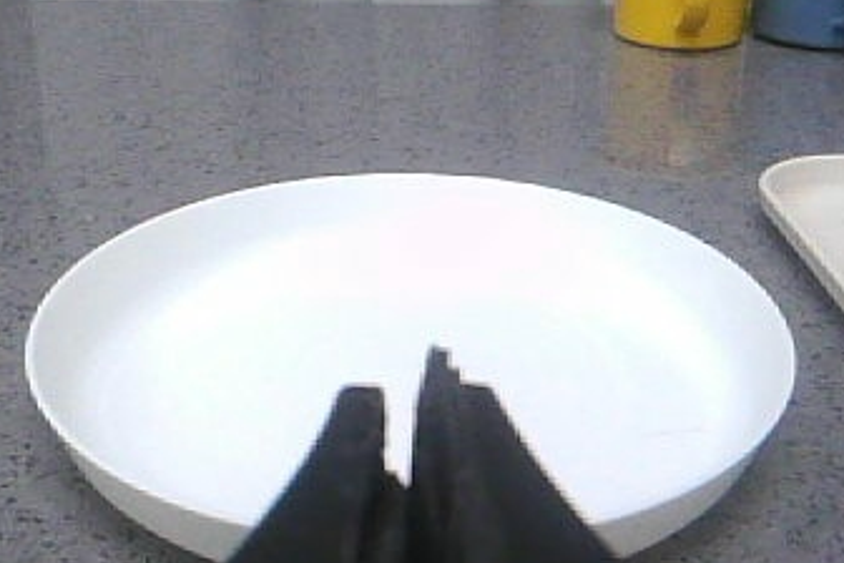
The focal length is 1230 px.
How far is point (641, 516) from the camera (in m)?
0.233
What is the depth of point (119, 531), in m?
0.255
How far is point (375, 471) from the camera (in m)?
0.106
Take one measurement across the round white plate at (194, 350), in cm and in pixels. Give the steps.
Physical span ~ 17.5 cm
Opposite edges: (28, 368), (792, 359)
Span in pixels = sqrt((792 - 28)**2 + (368 - 359)**2) = 764 px
